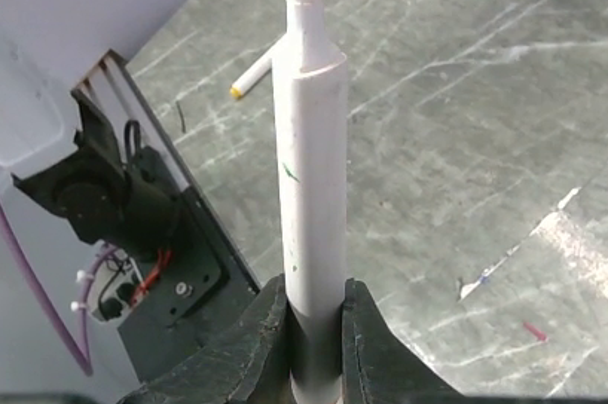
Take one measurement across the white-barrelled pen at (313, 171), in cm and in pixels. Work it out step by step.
Real size ≈ 1.2 cm
Opposite edges: (278, 171), (345, 171)
Size in pixels = 345 − 278 = 67 px
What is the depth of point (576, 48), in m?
0.41
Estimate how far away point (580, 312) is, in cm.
33.8
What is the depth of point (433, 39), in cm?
47.3
